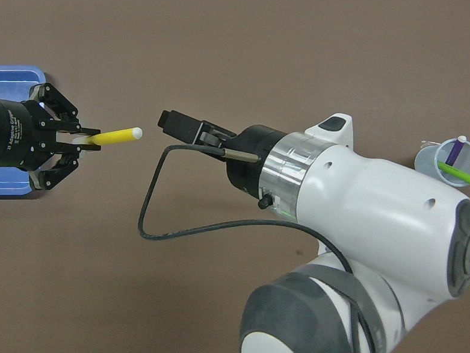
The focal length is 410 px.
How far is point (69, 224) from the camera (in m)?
0.85
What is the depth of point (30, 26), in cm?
90.7
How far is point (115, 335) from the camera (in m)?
0.82
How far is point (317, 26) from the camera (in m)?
0.93
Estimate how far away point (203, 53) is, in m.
0.91
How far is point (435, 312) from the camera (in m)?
0.83
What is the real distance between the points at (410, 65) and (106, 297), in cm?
80.8
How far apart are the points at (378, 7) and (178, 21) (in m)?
0.45
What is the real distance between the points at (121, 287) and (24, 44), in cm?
55.9
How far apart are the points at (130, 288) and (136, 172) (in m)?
0.23
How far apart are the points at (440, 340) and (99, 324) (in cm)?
68.3
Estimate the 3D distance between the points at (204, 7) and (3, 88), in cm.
47.2
